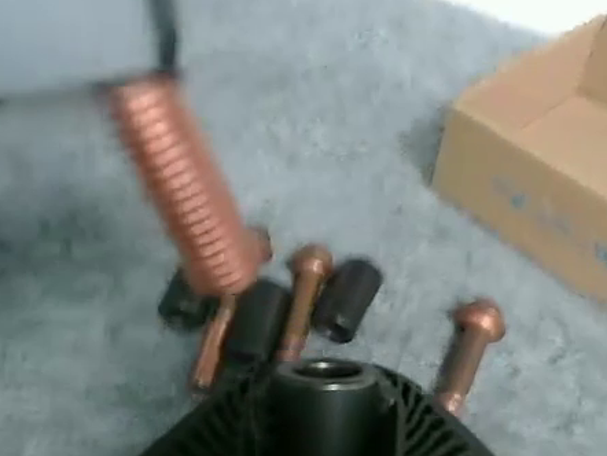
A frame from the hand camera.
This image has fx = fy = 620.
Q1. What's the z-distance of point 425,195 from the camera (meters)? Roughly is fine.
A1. About 0.30 meters.

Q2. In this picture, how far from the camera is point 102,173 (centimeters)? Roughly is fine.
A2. About 29 centimeters.

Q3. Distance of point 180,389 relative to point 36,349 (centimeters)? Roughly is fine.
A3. About 5 centimeters.

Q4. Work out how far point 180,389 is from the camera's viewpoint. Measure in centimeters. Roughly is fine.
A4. About 22 centimeters.

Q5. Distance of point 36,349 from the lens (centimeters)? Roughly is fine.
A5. About 23 centimeters.

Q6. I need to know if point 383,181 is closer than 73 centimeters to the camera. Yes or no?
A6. Yes.

